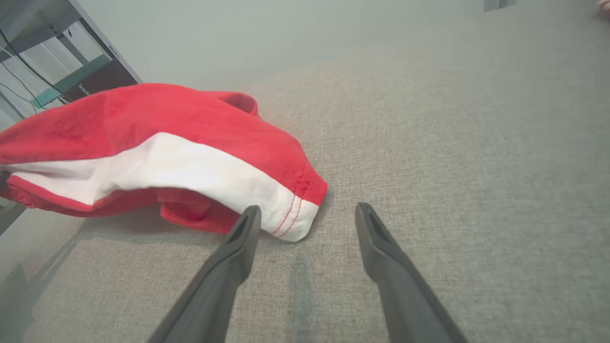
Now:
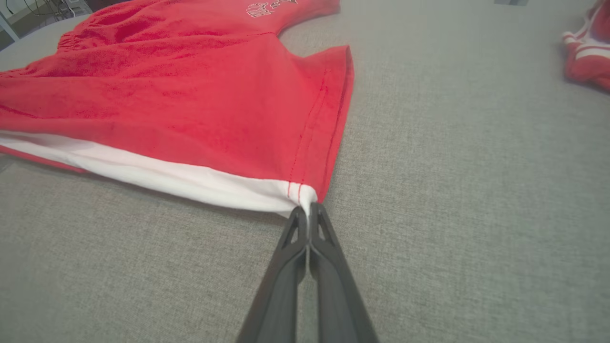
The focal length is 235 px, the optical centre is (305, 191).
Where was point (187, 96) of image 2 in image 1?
hidden
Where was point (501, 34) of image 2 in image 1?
[531, 24]
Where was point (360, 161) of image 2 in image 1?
[467, 175]
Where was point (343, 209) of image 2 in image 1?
[480, 235]
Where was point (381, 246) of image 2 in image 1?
[557, 269]
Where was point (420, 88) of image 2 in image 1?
[486, 90]
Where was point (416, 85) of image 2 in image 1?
[479, 88]
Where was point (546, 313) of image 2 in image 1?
out of view
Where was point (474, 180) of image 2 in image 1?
out of view
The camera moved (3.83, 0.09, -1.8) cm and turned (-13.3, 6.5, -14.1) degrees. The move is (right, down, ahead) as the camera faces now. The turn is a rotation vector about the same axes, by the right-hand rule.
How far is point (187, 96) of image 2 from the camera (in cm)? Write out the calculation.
Match in image 1: hidden, so can't triangulate
Depth by eye: about 18.6 cm
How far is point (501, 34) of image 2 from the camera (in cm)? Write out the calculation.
Match in image 1: (531, 24)
Lens distortion: too large to triangulate
Depth by eye: about 20.3 cm
